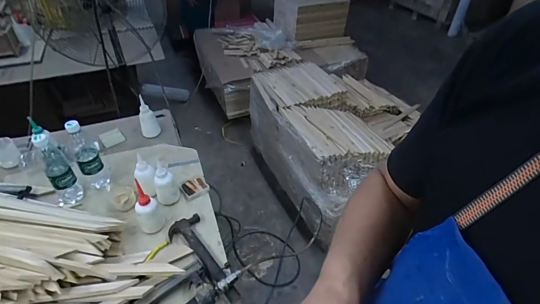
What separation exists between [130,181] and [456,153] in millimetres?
943

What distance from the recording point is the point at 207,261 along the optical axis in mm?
759

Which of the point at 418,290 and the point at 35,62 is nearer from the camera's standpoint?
the point at 418,290

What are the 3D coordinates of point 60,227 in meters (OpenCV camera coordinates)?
(-0.510, 0.184, 0.770)

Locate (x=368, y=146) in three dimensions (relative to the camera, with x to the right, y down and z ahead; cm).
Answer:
(43.8, -2.6, 140.7)

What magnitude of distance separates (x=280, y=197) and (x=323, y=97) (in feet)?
2.008

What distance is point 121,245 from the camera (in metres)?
0.816

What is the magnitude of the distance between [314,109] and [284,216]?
56.6 centimetres

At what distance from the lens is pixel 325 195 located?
134.9 cm

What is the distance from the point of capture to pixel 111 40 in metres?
1.552

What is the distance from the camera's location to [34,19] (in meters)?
2.207

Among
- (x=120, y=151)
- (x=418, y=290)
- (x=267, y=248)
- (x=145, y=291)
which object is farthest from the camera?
(x=267, y=248)

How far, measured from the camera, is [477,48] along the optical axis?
28.0cm

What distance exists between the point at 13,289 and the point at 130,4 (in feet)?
5.854

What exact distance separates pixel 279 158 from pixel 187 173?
0.740 m

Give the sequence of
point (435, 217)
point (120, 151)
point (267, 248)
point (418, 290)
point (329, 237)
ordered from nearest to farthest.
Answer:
point (418, 290), point (435, 217), point (120, 151), point (329, 237), point (267, 248)

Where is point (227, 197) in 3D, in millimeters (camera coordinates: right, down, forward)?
(-238, 250, 1756)

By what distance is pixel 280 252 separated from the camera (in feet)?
5.076

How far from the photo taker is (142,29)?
80.63 inches

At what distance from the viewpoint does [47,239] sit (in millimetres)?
741

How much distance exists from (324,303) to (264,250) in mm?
1313

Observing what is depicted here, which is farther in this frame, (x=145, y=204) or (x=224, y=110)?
(x=224, y=110)

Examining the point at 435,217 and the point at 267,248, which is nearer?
the point at 435,217
